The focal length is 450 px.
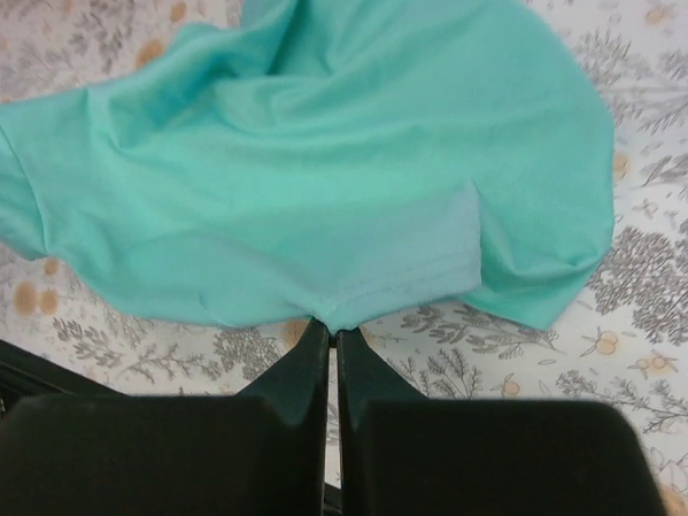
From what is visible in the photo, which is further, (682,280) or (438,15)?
(438,15)

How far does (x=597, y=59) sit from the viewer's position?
303mm

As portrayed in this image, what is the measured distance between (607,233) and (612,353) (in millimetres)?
77

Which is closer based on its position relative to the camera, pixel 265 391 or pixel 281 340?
pixel 265 391

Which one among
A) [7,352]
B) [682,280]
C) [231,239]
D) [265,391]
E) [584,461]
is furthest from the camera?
[7,352]

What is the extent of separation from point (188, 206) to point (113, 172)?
7.9 cm

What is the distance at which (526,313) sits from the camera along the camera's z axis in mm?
297

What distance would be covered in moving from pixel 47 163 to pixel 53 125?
0.122ft

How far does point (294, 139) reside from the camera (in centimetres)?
36.7

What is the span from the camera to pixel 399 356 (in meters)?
0.340

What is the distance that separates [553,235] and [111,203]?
36.0 cm

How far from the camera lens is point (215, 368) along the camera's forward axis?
40.1 centimetres

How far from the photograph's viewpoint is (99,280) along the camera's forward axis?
0.371 metres

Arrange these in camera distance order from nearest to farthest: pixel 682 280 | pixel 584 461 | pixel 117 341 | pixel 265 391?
1. pixel 584 461
2. pixel 265 391
3. pixel 682 280
4. pixel 117 341

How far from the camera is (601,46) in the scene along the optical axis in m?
0.303

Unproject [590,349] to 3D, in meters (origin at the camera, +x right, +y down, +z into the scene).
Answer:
(0.161, 0.060, 0.294)

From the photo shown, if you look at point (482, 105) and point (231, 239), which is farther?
point (231, 239)

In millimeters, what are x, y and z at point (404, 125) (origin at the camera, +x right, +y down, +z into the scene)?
(45, -97, 333)

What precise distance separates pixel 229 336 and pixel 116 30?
35.2 cm

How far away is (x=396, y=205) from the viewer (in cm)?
33.6

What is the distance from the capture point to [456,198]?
12.14 inches

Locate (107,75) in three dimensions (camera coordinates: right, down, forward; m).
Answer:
(-0.254, -0.196, 0.477)

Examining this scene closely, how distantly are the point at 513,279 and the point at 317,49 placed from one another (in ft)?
0.807
